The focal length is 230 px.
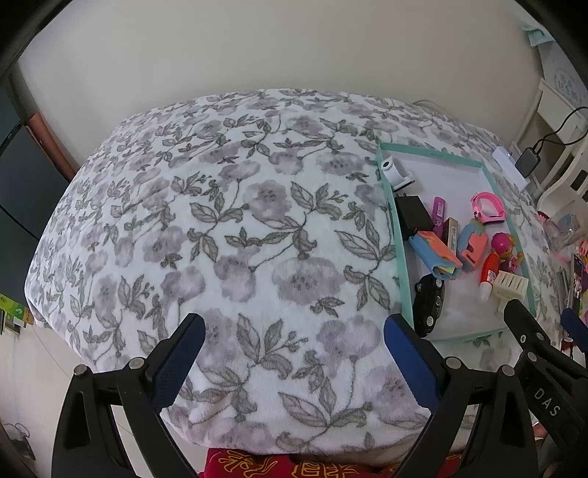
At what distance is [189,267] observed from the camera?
10.56 inches

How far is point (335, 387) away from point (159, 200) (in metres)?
0.37

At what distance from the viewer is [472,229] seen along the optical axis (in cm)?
24.1

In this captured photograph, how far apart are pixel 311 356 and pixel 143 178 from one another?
0.43 meters

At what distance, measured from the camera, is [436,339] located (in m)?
0.20

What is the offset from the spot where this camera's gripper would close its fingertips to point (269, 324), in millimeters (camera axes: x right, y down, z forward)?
(-24, 42, 101)

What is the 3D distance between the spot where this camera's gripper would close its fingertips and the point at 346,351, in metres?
0.12

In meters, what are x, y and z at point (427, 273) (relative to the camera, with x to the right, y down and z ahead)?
(0.165, 0.026, 0.241)

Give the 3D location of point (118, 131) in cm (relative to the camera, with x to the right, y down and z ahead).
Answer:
(-59.0, -41.0, 51.1)

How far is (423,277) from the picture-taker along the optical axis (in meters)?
0.23

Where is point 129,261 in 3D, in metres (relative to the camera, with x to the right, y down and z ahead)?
(-0.250, 0.013, 0.279)

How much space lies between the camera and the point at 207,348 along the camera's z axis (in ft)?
0.72

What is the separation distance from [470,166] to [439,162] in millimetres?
74

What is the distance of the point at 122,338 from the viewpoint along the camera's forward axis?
227 mm

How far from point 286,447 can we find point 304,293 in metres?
0.17

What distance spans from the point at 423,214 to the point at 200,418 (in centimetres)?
35.4

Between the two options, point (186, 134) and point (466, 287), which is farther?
point (186, 134)

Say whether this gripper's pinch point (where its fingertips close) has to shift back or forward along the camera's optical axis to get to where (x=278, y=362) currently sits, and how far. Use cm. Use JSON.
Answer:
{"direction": "forward", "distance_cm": 8.3}

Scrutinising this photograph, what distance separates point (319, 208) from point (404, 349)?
0.23 m

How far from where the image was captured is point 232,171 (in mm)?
339

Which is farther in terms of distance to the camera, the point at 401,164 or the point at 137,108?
the point at 137,108

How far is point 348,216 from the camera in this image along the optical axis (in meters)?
0.29

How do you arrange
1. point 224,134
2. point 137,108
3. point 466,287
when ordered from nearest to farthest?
point 466,287 < point 224,134 < point 137,108

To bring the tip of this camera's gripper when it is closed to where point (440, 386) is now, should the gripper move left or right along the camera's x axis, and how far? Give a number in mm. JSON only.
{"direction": "right", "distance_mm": 52}

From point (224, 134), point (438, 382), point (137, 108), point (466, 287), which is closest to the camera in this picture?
point (438, 382)

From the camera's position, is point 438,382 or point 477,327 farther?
point 477,327

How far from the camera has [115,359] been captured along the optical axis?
21.3 cm
